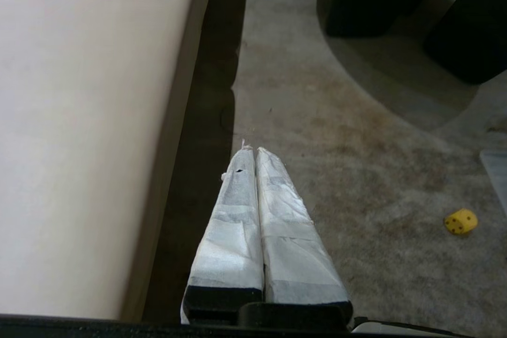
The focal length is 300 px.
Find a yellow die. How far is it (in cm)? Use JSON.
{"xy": [460, 221], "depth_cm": 75.4}
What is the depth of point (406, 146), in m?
0.899
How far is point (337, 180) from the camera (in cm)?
82.2
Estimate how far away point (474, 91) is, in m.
1.039
